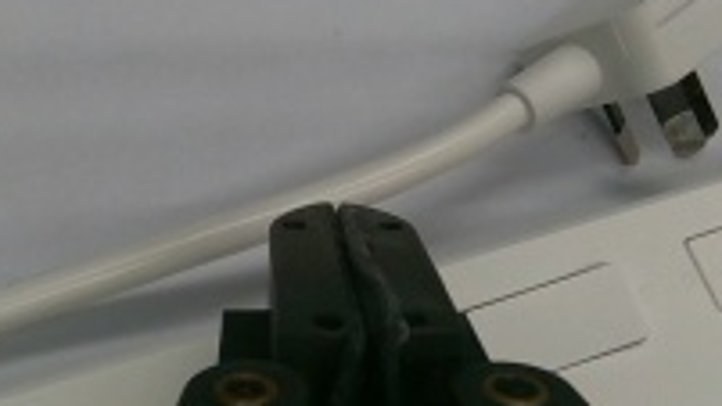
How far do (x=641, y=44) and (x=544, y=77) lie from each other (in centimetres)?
1.7

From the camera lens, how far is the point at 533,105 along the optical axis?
14.9 cm

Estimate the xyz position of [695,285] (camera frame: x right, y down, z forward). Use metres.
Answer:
(0.056, 0.014, 0.138)

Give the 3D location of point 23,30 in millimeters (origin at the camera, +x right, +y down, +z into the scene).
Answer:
(-70, -36, 159)

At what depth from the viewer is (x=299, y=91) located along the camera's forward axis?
0.548 feet

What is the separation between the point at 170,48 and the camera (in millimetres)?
165

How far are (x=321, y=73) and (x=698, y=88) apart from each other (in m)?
0.079

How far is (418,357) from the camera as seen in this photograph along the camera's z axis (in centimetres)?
7.8

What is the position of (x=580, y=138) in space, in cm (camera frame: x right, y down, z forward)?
(4.7, -1.4, 17.7)

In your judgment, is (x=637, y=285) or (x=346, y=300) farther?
(x=637, y=285)

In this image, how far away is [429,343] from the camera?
0.079 metres

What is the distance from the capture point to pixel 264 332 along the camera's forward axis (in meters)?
0.087

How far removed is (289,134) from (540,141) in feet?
0.179

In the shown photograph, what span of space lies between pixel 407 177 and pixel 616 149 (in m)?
0.060

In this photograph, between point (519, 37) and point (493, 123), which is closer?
point (493, 123)

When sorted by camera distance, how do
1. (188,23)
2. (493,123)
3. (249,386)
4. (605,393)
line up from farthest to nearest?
(188,23), (493,123), (605,393), (249,386)

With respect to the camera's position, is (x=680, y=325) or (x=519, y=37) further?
(x=519, y=37)

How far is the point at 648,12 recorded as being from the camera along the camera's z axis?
0.481 feet

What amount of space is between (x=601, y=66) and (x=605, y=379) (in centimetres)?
6.0

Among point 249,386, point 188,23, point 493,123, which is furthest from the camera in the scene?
point 188,23

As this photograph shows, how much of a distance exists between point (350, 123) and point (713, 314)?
0.077 metres

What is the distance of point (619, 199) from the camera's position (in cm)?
17.3

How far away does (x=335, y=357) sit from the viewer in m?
0.078
